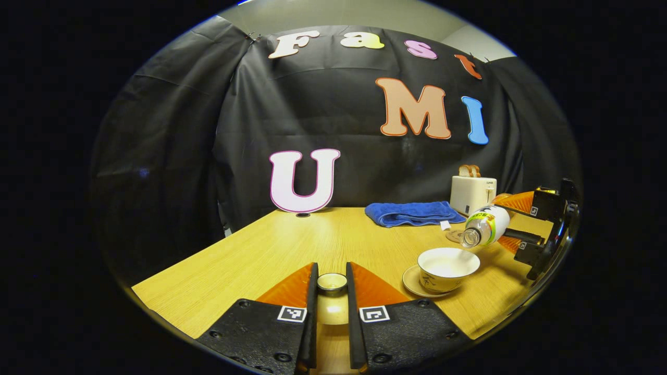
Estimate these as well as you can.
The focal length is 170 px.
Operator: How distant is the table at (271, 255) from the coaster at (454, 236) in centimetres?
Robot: About 43.3 cm.
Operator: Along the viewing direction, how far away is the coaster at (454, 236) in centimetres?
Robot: About 32.7 cm.
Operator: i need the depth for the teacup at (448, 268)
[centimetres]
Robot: About 14.6 cm.
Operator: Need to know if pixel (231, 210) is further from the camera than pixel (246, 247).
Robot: Yes.
